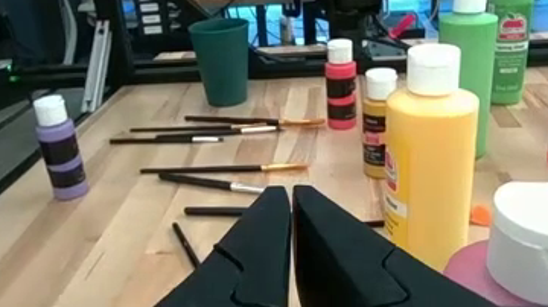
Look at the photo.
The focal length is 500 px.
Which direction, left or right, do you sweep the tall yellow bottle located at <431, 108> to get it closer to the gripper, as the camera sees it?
left
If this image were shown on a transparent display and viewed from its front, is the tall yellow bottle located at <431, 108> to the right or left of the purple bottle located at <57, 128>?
right
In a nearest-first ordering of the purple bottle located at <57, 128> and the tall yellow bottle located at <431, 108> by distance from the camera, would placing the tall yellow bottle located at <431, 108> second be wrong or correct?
wrong
